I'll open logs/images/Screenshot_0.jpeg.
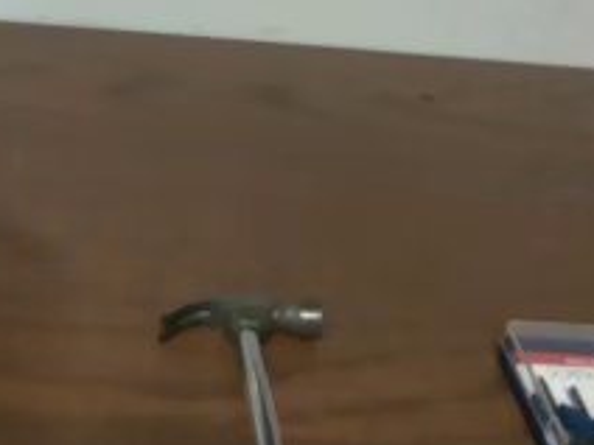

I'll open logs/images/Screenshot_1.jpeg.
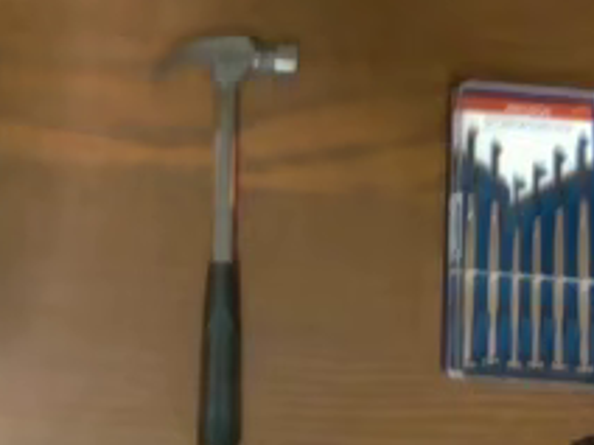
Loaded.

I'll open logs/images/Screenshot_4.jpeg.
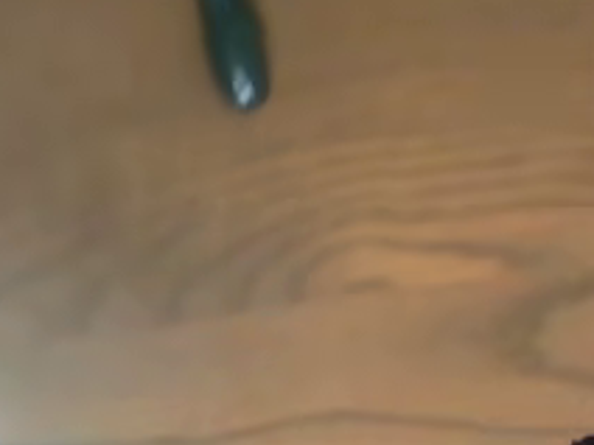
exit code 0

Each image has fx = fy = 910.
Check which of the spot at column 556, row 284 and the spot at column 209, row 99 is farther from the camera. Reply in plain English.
That's the spot at column 556, row 284.
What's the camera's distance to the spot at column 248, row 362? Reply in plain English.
Looks like 37.2 centimetres.
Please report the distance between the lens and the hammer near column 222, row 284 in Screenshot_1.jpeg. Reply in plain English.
Approximately 39.8 centimetres.
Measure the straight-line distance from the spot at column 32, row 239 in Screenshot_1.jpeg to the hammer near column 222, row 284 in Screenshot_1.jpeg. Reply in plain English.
The distance is about 8.6 centimetres.
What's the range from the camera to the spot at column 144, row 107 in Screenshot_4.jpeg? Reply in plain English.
The camera is 33.7 centimetres from the spot at column 144, row 107 in Screenshot_4.jpeg.
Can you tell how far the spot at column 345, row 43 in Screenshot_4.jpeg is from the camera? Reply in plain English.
That's 36.5 centimetres.
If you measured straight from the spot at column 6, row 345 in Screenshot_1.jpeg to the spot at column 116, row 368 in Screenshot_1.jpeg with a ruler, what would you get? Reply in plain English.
Around 4.8 centimetres.
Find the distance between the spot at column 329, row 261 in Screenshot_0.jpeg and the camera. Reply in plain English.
Around 42.5 centimetres.
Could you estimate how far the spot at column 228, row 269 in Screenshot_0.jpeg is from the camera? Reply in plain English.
Approximately 40.5 centimetres.
